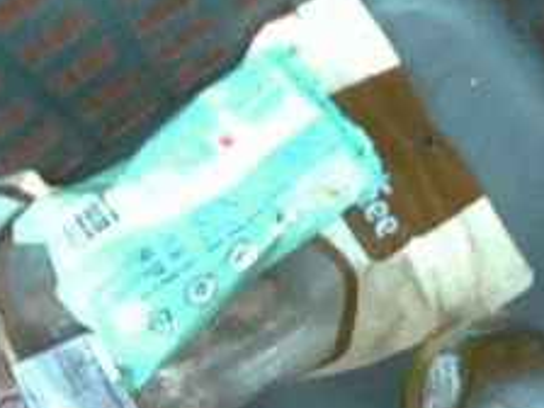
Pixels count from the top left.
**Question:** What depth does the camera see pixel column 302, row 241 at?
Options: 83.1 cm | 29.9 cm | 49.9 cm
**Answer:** 29.9 cm

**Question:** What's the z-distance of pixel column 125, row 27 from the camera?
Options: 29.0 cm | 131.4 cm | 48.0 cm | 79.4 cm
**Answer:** 29.0 cm

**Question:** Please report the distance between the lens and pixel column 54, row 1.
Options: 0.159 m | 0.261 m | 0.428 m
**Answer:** 0.261 m

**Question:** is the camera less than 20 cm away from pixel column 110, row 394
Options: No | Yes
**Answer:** No

